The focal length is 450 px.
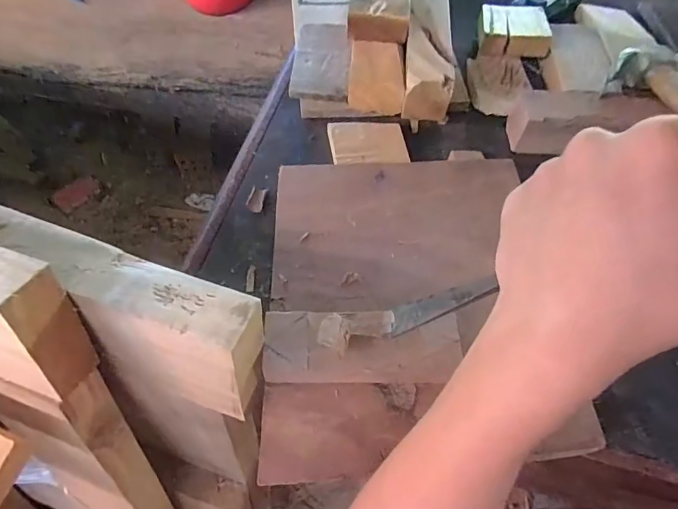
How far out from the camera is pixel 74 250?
0.262m

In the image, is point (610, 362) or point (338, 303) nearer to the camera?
point (610, 362)

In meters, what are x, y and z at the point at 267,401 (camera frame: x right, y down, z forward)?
(-0.050, 0.101, 0.302)

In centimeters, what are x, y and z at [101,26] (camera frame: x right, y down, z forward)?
(-45.2, -43.0, 86.8)

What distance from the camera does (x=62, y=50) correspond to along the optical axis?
94.1cm

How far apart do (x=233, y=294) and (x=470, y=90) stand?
36.0cm

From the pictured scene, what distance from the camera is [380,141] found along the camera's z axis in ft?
1.434

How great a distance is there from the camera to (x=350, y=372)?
286 mm

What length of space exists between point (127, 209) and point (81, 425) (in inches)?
41.97

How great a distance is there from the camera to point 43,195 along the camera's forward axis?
122.7 centimetres

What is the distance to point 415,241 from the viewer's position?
1.222ft

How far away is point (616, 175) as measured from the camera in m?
0.163

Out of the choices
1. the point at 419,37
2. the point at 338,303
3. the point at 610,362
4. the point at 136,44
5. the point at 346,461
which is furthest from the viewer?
the point at 136,44

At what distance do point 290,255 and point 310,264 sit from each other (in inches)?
0.71

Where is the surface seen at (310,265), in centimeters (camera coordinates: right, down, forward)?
(-2.3, 0.9, 35.8)

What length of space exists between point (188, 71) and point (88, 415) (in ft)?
2.611

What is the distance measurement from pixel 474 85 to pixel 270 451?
40.6cm

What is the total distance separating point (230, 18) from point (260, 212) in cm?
58.2

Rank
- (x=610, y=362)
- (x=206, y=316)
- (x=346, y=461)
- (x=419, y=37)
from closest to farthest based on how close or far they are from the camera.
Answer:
(x=610, y=362) < (x=206, y=316) < (x=346, y=461) < (x=419, y=37)

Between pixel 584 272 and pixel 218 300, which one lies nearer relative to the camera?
pixel 584 272

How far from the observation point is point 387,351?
0.942 ft

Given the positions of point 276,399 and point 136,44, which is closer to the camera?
point 276,399

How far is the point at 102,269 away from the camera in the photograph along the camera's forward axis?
0.256m
